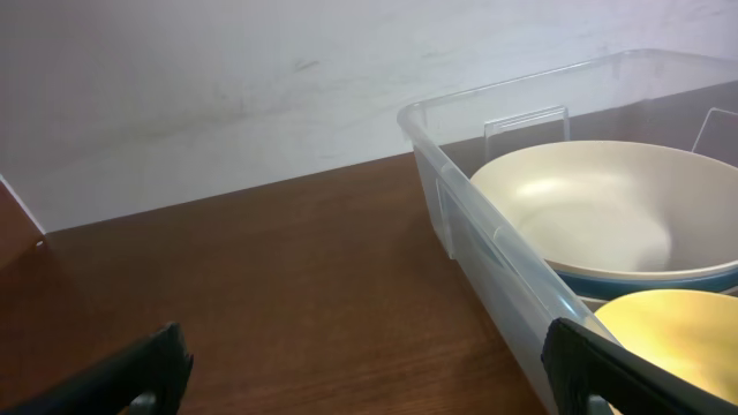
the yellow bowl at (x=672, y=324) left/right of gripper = right
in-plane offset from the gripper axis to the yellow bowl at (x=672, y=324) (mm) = right: 172, down: 79
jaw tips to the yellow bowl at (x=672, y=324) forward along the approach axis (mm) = 90
